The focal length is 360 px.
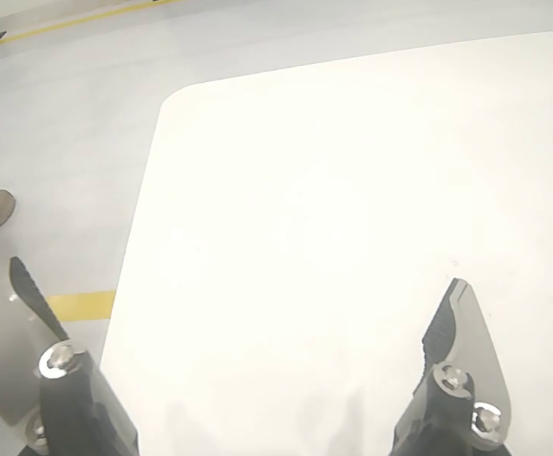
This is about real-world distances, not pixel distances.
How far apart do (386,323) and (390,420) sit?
0.234ft

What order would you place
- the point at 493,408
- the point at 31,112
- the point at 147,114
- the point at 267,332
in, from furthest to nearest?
the point at 31,112, the point at 147,114, the point at 267,332, the point at 493,408

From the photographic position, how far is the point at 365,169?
39.1cm

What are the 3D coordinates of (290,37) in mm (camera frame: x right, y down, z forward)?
(75, -1074, 2125)

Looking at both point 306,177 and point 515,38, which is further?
point 515,38

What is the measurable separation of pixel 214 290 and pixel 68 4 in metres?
3.641

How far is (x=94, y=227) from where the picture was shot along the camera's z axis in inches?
55.23

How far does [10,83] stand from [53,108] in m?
0.706

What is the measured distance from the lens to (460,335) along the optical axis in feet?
0.310

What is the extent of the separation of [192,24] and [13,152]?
1.397m

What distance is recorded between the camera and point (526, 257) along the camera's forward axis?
29.7 cm

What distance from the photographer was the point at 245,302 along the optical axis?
0.999 feet

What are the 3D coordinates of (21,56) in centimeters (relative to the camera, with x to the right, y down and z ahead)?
(-192.9, -130.6, 269.6)

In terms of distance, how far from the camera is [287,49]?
2.036 metres

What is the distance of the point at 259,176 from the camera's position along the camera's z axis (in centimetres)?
40.8

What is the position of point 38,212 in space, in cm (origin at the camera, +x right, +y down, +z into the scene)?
(-103.0, -7.0, 151.6)

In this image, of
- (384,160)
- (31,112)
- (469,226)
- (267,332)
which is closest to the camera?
(267,332)

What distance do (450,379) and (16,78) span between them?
318.0 centimetres

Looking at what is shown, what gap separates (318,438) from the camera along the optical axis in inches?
8.99

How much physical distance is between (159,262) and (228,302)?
89mm

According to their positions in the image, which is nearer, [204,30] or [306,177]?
[306,177]

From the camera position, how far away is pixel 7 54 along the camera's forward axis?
278.3 cm

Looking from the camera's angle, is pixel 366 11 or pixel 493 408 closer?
pixel 493 408
